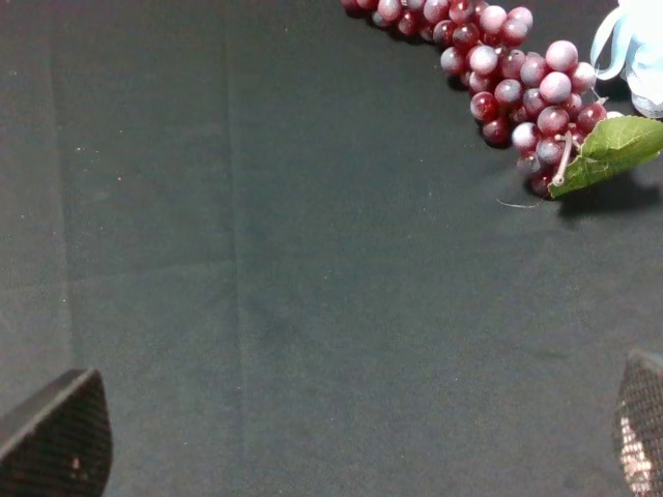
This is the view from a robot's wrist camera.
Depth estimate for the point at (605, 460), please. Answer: Maybe 0.339 m.
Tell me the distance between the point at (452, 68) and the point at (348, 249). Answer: Best guess: 0.161 m.
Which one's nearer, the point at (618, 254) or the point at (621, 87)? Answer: The nearer one is the point at (618, 254).
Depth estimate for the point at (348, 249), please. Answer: I'd say 0.406 m.
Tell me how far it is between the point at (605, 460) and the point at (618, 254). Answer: Just about 0.132 m.
